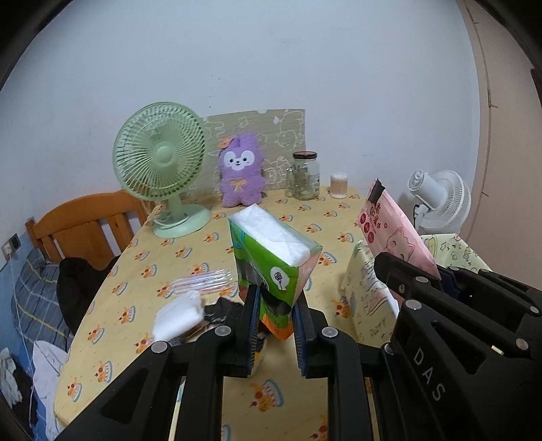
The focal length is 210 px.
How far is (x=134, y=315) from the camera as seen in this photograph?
277 mm

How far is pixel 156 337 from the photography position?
19.6cm

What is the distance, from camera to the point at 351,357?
0.06 m

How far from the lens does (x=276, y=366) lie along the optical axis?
0.699 feet

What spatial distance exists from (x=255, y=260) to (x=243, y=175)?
51.1 cm

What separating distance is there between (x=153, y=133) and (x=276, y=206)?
381 millimetres

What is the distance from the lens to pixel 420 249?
0.322ft

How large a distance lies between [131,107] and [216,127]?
32.3 centimetres

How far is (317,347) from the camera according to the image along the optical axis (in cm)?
7.3

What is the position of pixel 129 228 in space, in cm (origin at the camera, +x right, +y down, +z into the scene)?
(-57.1, -3.5, 68.6)

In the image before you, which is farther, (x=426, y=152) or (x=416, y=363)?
(x=426, y=152)

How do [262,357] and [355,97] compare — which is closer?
[262,357]

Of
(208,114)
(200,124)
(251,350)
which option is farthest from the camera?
(208,114)

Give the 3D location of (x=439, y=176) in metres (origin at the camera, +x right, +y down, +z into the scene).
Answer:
(0.688, -0.251, 0.631)

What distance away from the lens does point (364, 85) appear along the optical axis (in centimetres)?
54.6

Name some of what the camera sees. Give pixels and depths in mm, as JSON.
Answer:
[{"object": "green tissue pack", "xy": [274, 258], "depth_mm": 92}]

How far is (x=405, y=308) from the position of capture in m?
0.06

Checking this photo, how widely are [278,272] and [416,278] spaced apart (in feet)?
0.23
